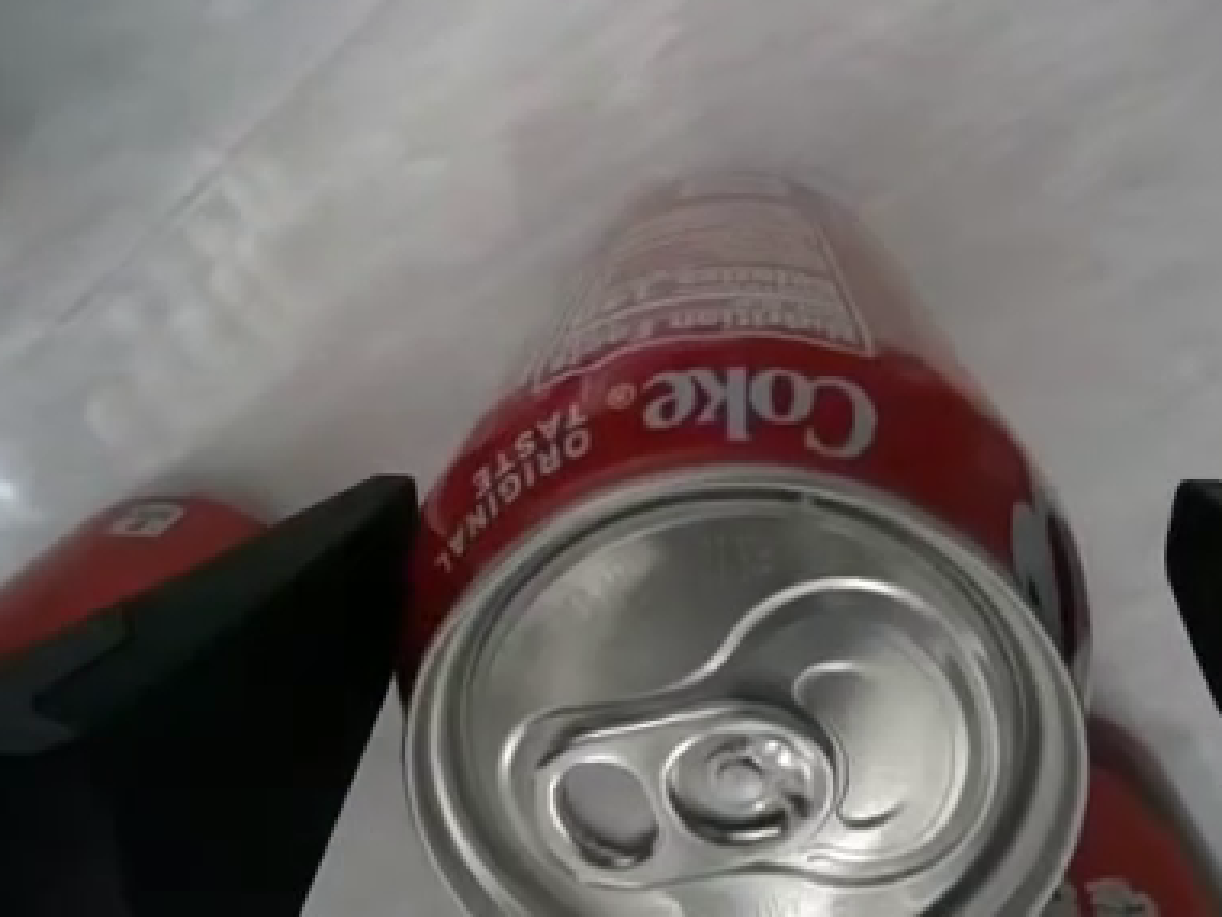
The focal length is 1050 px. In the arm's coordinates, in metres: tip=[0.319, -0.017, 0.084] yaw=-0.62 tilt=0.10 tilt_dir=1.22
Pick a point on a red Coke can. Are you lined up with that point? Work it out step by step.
Red Coke can: at (734, 693)
Spot straight below the gripper: (758, 529)
Offset right in the image ~ -0.003 m
Offset up in the image ~ -0.002 m
Image right, in the arm's axes = (cos(yaw), sin(yaw)) = (cos(-0.62), sin(-0.62)) = (0.814, -0.581)
Image up, in the arm's axes = (-sin(yaw), cos(yaw)) = (0.581, 0.814)
Move = offset right * image right + offset up * image up = -0.003 * (0.814, -0.581) + (-0.002) * (0.581, 0.814) = (-0.004, 0.000) m
New position = tip + move = (0.319, -0.017) + (-0.004, 0.000) = (0.315, -0.017) m
Distance to move = sqrt((-0.004)**2 + 0.000**2) = 0.004 m
Lined up (within 0.02 m)? 0.004 < 0.02, so yes
